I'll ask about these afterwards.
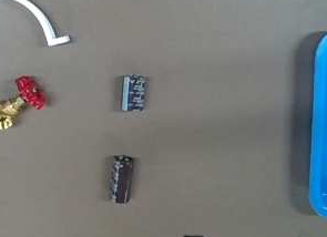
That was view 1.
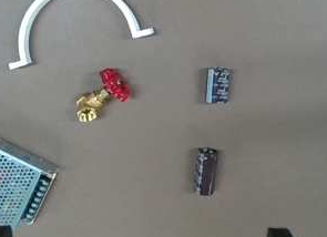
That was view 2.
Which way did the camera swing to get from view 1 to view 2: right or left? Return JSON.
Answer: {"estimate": "left"}
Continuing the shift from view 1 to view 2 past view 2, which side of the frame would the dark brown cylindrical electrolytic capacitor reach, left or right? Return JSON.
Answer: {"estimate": "right"}
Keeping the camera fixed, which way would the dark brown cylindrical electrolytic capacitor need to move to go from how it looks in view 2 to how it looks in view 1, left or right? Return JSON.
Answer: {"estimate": "left"}
